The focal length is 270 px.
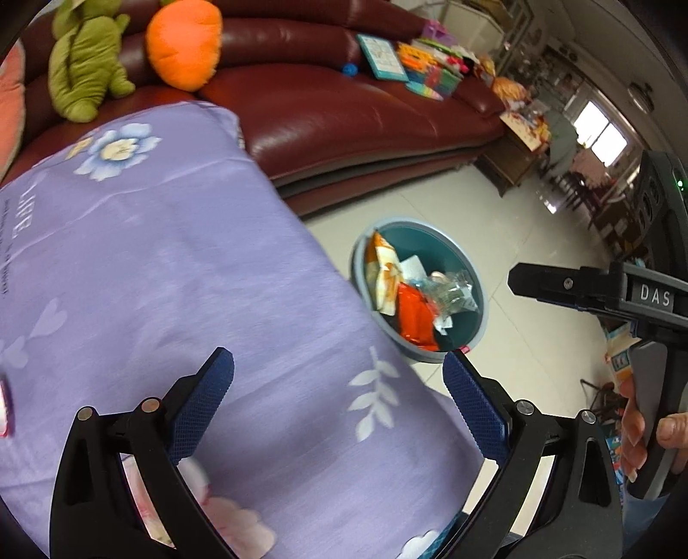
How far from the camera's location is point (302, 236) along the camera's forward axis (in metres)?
0.255

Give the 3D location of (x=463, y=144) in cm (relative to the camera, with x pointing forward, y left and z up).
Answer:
(103.7, -60.9, 64.4)

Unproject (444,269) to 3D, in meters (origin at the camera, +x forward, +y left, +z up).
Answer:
(0.449, -0.195, 0.018)

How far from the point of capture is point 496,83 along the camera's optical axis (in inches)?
45.68

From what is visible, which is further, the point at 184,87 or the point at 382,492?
the point at 184,87

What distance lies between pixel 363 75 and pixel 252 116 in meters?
0.787

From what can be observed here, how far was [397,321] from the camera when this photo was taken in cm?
35.4

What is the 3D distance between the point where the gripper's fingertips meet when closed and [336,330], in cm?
8.5

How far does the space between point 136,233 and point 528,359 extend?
1.329m

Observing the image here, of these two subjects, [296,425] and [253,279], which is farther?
[253,279]

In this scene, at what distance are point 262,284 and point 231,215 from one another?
0.271ft

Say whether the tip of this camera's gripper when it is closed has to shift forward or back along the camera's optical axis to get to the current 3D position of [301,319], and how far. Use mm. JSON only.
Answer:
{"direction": "forward", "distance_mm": 81}

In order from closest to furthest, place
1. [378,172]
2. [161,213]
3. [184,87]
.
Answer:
[161,213]
[184,87]
[378,172]

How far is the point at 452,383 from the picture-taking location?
0.097m

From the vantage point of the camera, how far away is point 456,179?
1449 millimetres

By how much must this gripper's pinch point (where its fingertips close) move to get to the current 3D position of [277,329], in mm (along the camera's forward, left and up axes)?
(71, 46, -4)

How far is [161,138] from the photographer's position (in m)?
0.273

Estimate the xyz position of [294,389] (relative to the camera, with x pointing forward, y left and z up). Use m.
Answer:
(0.182, 0.031, -0.081)

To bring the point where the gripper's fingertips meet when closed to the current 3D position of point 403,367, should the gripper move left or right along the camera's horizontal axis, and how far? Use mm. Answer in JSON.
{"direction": "right", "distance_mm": 59}

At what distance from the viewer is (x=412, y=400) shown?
20.3 cm

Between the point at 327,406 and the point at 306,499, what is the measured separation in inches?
3.00

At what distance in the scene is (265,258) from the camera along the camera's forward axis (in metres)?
0.229

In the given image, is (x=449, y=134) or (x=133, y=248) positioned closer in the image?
(x=133, y=248)

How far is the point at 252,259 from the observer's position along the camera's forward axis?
225 millimetres

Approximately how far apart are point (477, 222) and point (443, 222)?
285 mm

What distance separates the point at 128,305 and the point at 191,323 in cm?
6.2

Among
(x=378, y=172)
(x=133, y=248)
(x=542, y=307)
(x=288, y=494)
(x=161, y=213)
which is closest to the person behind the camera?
(x=288, y=494)
